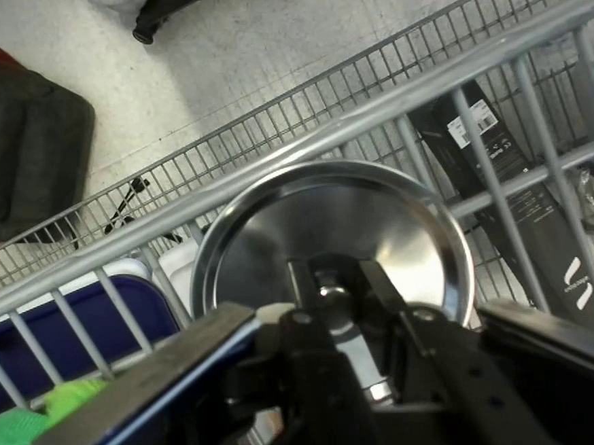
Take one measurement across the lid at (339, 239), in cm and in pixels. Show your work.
Physical span: about 8.7 cm
Edge pixels: (204, 235), (467, 243)
Apparent span = sqrt((467 - 204)^2 + (243 - 235)^2) = 263 px
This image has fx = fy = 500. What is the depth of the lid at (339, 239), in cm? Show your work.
Distance = focal length * physical span / apparent span = 500 * 8.7 / 263 = 16.5 cm
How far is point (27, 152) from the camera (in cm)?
77.9
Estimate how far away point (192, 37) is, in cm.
79.9
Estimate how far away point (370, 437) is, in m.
0.076
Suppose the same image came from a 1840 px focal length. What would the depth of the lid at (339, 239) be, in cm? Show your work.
Distance = focal length * physical span / apparent span = 1840 * 8.7 / 263 = 60.9 cm
